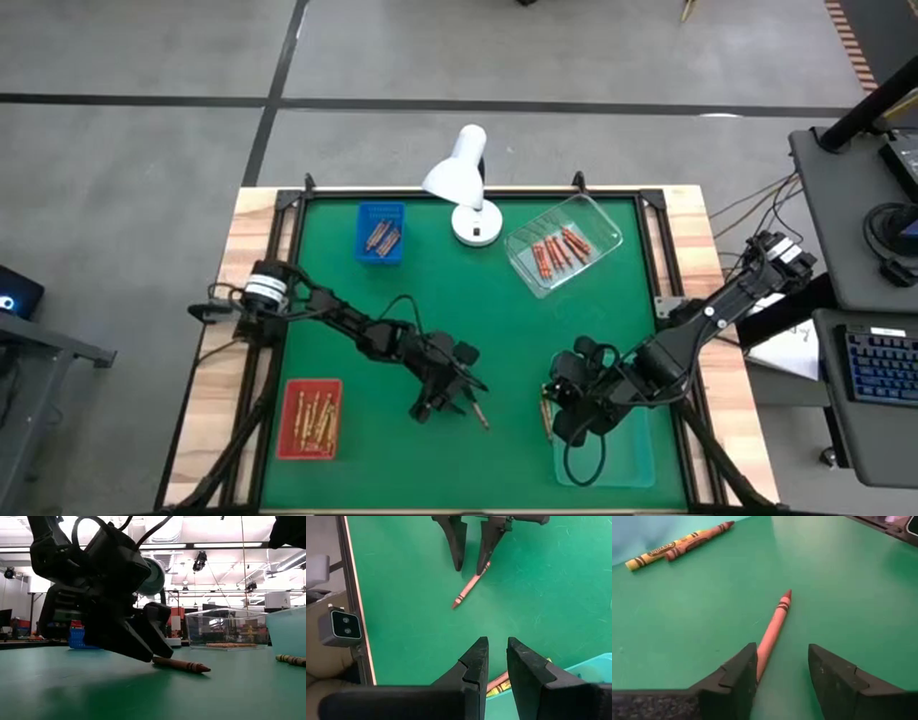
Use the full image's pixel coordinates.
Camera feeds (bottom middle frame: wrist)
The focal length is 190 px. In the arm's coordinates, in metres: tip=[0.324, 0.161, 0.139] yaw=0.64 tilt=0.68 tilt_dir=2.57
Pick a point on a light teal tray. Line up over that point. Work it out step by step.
Light teal tray: at (599, 671)
Going straight down, the gripper lands at: (521, 658)
Offset right in the picture ≈ 0.089 m
Offset up in the picture ≈ -0.016 m
Picture right, in the arm's axes = (cos(yaw), sin(yaw)) = (cos(0.64), sin(0.64)) = (0.802, 0.597)
Picture up, in the arm's axes = (-sin(yaw), cos(yaw)) = (-0.597, 0.802)
Move = offset right * picture right + offset up * picture up = 0.089 * (0.802, 0.597) + (-0.016) * (-0.597, 0.802) = (0.081, 0.040) m
Goal = tip + move = (0.324, 0.161) + (0.081, 0.040) = (0.405, 0.201) m
Distance to move = sqrt(0.081^2 + 0.040^2) = 0.090 m
Lined up to begin with (within 0.02 m)? 0.090 >= 0.02, so no
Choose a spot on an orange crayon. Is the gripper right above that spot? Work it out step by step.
Orange crayon: at (498, 681)
Going straight down, the gripper lands at: (521, 658)
Offset right in the picture ≈ -0.029 m
Offset up in the picture ≈ -0.029 m
Picture right, in the arm's axes = (cos(yaw), sin(yaw)) = (cos(0.64), sin(0.64)) = (0.802, 0.597)
Picture up, in the arm's axes = (-sin(yaw), cos(yaw)) = (-0.597, 0.802)
Move = offset right * picture right + offset up * picture up = -0.029 * (0.802, 0.597) + (-0.029) * (-0.597, 0.802) = (-0.006, -0.041) m
Goal = tip + move = (0.324, 0.161) + (-0.006, -0.041) = (0.318, 0.120) m
Distance to move = sqrt((-0.006)^2 + (-0.041)^2) = 0.041 m
Lined up (within 0.02 m)? 0.041 >= 0.02, so no
